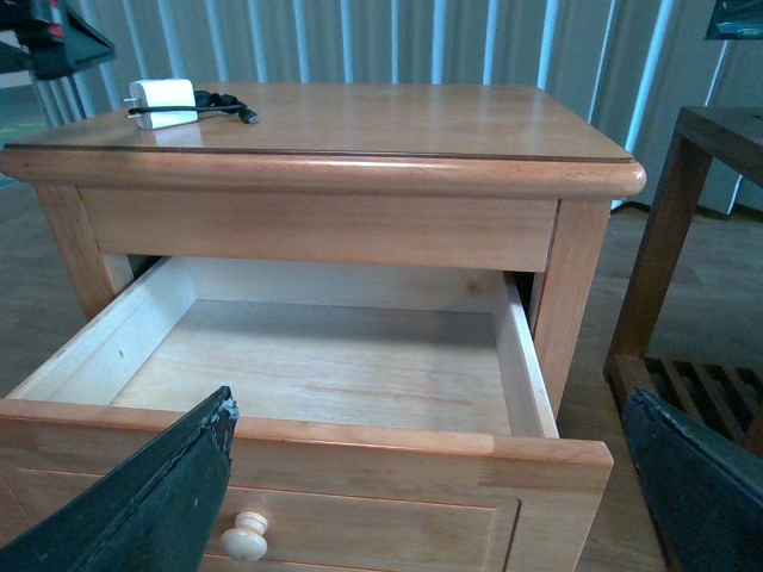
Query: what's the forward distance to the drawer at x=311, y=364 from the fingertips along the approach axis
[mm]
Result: Around 279 mm to go.
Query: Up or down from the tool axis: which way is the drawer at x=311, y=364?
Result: You'd move down.
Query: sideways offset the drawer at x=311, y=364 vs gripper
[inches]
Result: Estimate: 3.0 in left.
